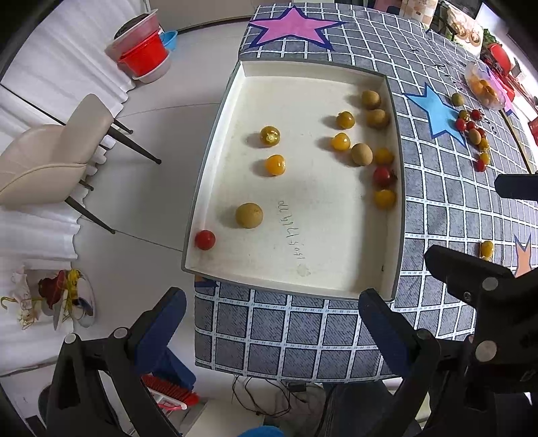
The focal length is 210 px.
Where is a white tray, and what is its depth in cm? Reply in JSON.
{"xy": [350, 243], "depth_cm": 20.5}
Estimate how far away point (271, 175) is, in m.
0.22
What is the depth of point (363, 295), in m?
0.10
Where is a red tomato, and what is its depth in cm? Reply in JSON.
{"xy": [204, 240], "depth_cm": 20.7}
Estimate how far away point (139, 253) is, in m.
0.84
